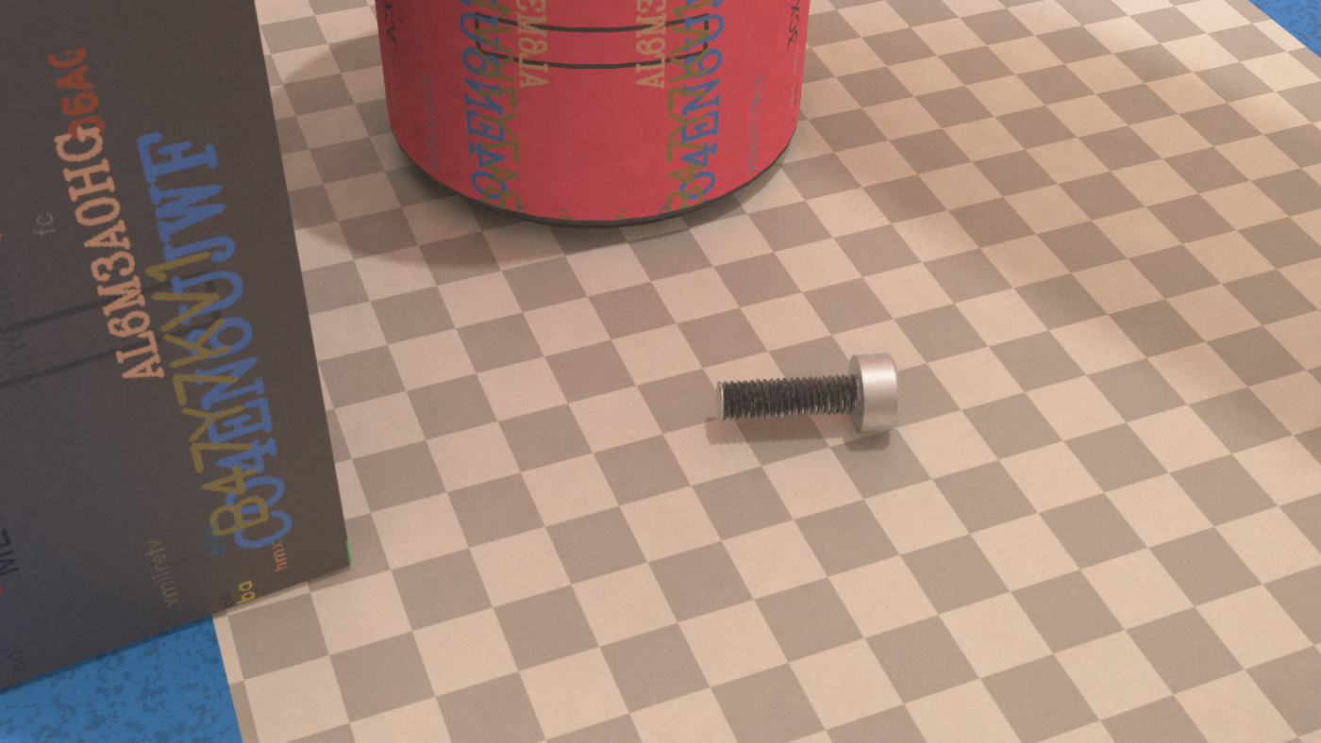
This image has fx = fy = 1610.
<question>depth of the point at [228, 426]
Roughly is fine. Use a full sentence.</question>
<answer>The distance between the lens and the point at [228, 426] is 19 cm.</answer>
<question>The point at [216, 162] to the bolt located at [823, 395], how far? Roughly is fine. Use a full sentence.</question>
<answer>The 3D distance between the point at [216, 162] and the bolt located at [823, 395] comes to 10 cm.</answer>
<question>Can you tell me which is farther away, the point at [76, 465] or the bolt located at [823, 395]? Use a full sentence.</question>
<answer>For the point at [76, 465] versus the bolt located at [823, 395], the deeper object is the bolt located at [823, 395].</answer>
<question>How distant is the point at [279, 300] from the point at [76, 465]? Roughly is fine. Use a full sentence.</question>
<answer>Going straight from the point at [76, 465] to the point at [279, 300] covers 3 cm.</answer>
<question>What's the distance from my viewpoint to the point at [279, 300]? Roughly is fine. Use a full sentence.</question>
<answer>The point at [279, 300] lies at roughly 18 cm from the camera.</answer>
